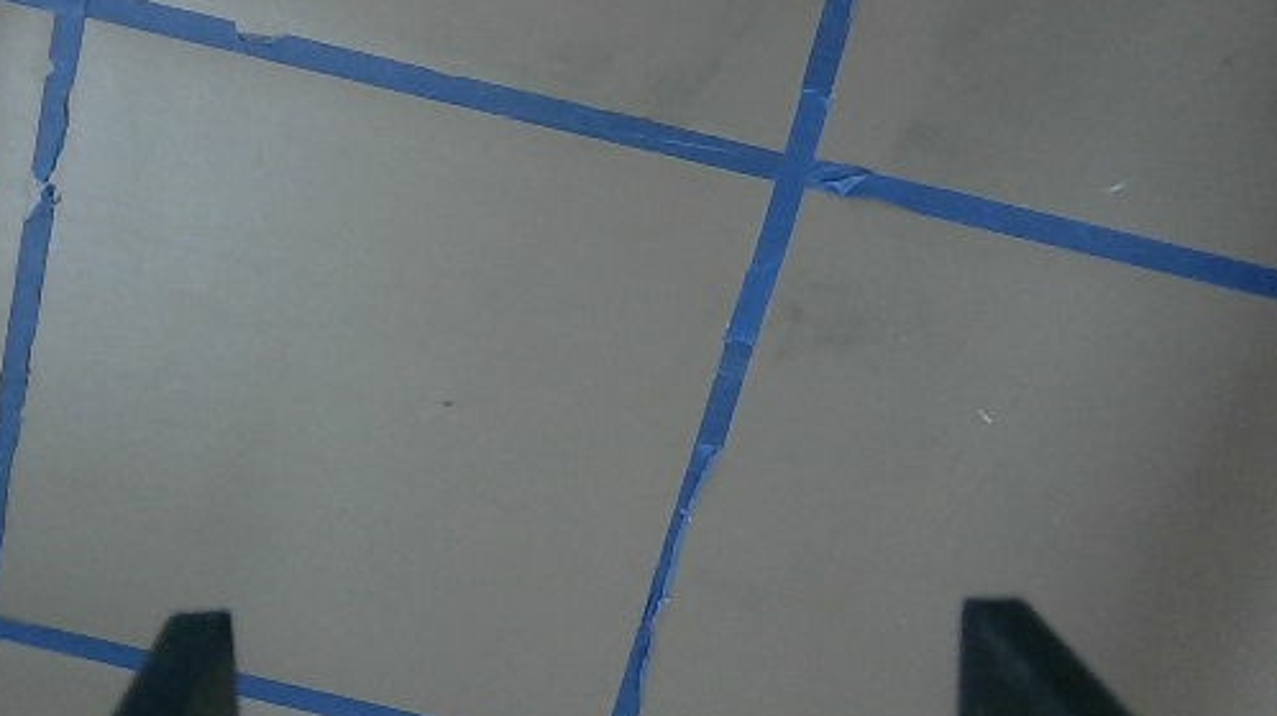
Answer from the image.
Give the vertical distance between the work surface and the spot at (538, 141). approximately 0 mm
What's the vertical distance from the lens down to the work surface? approximately 387 mm
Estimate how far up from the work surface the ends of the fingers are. approximately 243 mm
